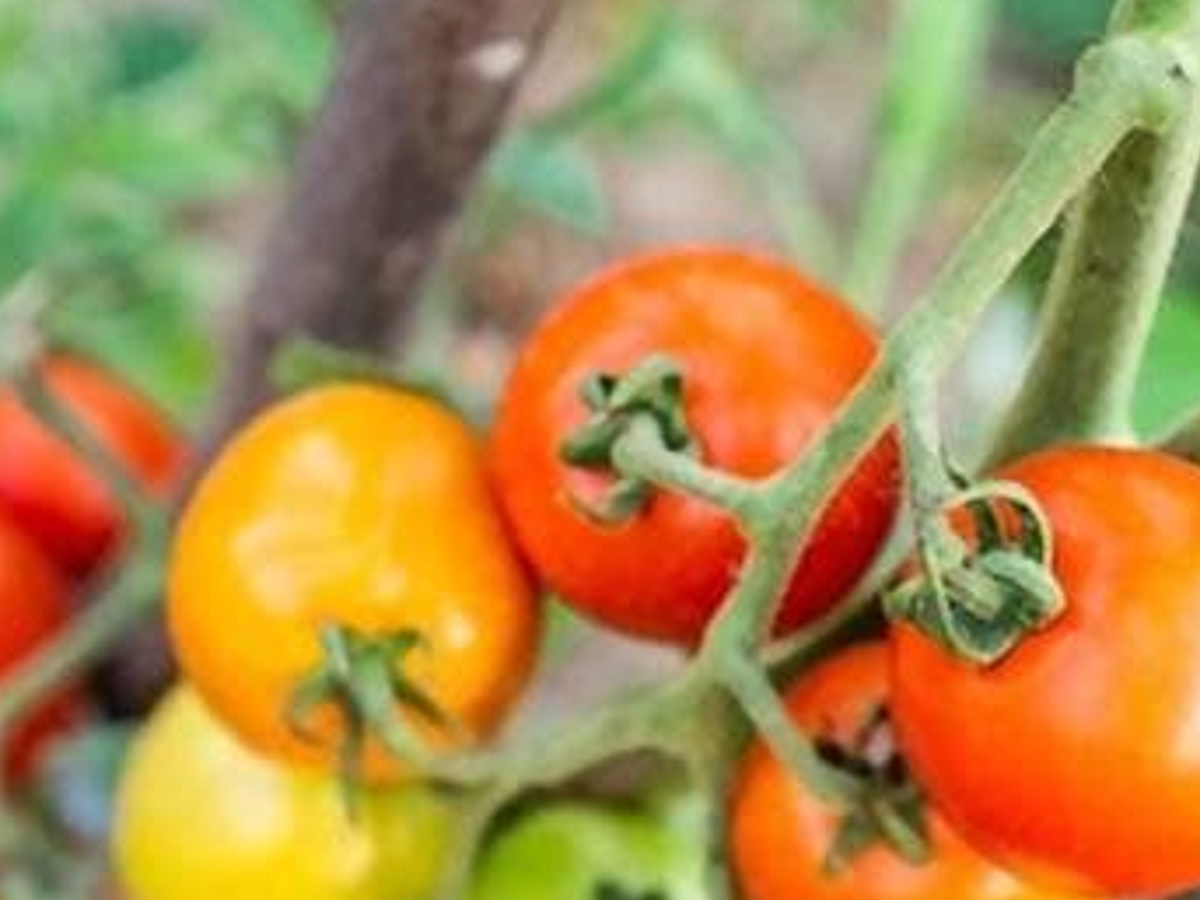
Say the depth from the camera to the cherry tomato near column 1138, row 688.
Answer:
13.9 inches
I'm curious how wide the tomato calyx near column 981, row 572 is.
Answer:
0.5 inches
